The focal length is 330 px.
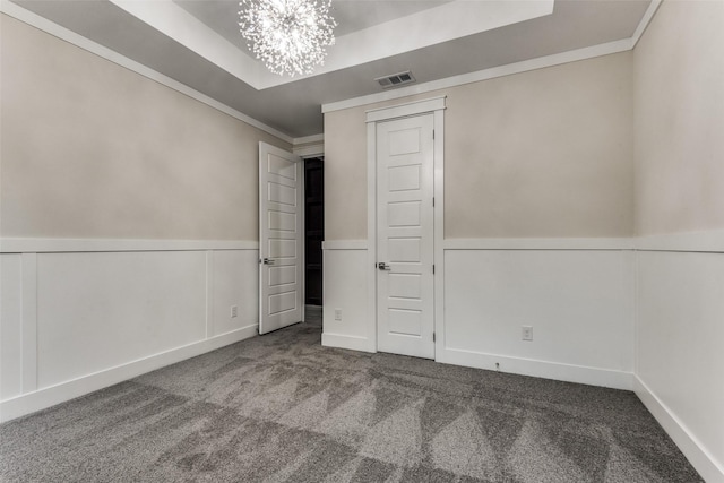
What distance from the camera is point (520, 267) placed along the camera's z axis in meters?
2.85

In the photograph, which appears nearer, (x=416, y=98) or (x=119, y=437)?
(x=119, y=437)

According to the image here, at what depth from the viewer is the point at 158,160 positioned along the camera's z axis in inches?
120

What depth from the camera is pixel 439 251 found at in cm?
315

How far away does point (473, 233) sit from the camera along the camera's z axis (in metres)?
3.04

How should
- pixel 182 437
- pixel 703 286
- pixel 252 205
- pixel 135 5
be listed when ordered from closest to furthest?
pixel 703 286, pixel 182 437, pixel 135 5, pixel 252 205

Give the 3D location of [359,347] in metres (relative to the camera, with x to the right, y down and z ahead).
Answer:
(-0.03, 1.14, 3.49)

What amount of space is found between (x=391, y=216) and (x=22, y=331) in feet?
9.74

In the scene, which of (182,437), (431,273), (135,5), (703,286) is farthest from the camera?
(431,273)

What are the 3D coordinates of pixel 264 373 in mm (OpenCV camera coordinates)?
(-856, 1158, 2850)

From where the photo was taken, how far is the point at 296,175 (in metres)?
4.73

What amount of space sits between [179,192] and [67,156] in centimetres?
92

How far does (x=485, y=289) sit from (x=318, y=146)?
310 cm

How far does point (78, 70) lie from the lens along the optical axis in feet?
8.08

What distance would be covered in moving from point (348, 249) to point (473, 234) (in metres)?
1.32

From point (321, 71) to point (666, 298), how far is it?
3.15 m

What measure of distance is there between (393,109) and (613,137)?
1936 mm

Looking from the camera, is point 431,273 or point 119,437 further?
point 431,273

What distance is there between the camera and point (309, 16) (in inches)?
81.0

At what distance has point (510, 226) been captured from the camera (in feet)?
9.52

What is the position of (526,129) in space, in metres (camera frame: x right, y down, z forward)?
(1.44, -0.98, 2.85)

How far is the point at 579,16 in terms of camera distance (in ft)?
7.60

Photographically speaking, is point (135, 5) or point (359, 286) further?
point (359, 286)
